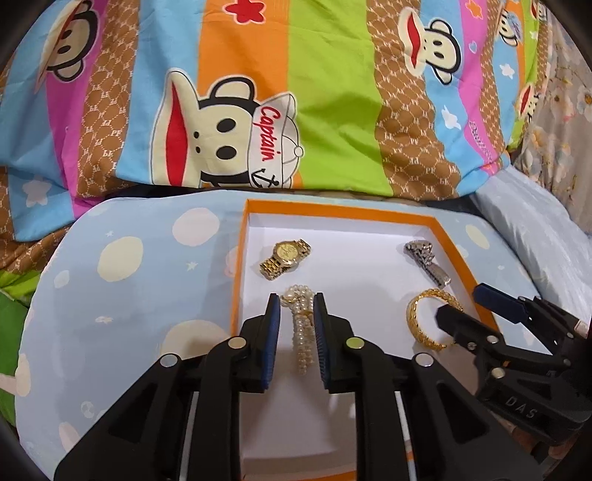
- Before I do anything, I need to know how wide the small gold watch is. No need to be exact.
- around 2 centimetres
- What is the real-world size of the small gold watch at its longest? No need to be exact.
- around 4 centimetres
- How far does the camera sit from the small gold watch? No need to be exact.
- around 18 centimetres
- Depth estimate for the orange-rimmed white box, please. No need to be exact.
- around 10 centimetres
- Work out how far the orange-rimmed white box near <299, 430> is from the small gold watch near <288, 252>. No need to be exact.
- around 13 centimetres
